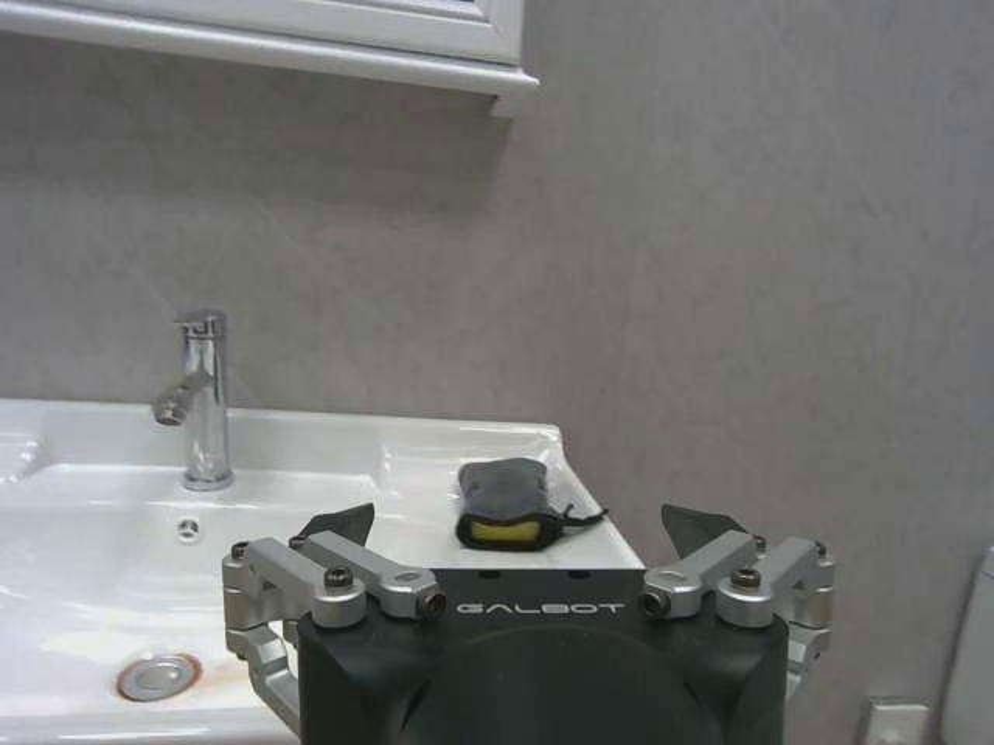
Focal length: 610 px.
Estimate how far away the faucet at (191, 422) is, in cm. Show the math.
Actual size ≈ 19.1 cm
Edge pixels: (187, 314), (194, 489)
Size in the image = sqrt((194 - 187)^2 + (489 - 314)^2) = 175 px
Distance from the camera = focal length * actual size / size in the image = 610 * 19.1 / 175 = 66.6 cm
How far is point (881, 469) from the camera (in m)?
0.867
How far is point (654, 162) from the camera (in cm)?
74.1
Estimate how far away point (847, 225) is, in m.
0.791
